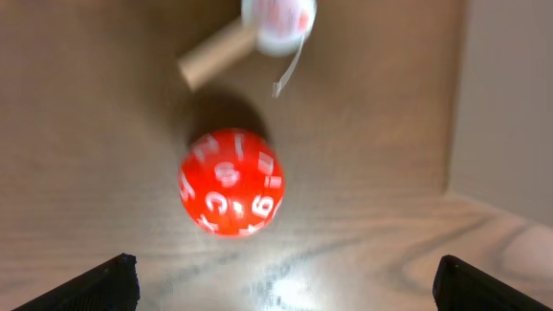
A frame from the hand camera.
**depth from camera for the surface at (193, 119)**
21.6 centimeters

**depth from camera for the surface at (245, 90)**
21.9 centimeters

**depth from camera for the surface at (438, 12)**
23.4 centimeters

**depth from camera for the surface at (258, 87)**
22.0 centimeters

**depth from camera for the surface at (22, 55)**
19.5 centimeters

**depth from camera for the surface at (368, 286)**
25.4 centimeters

